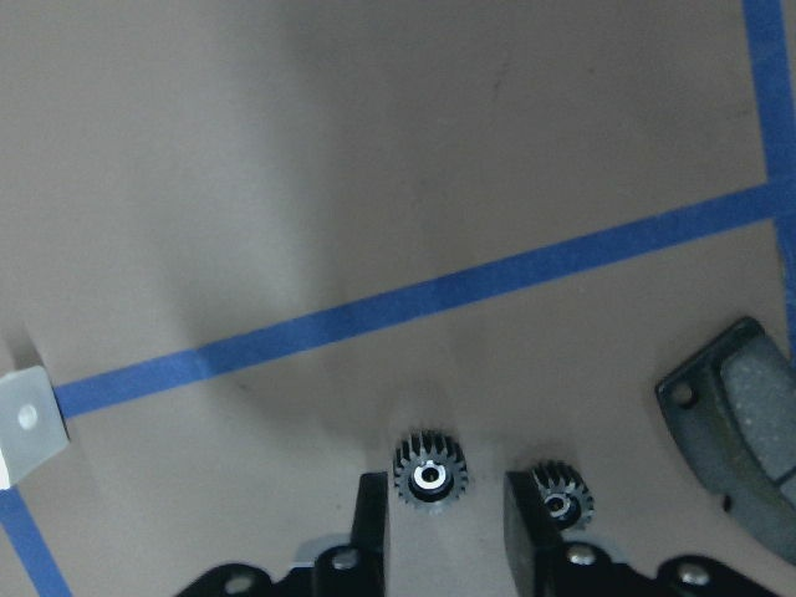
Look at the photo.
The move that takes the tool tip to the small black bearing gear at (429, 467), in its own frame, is zero centimetres left, one centimetre up and one centimetre forward.
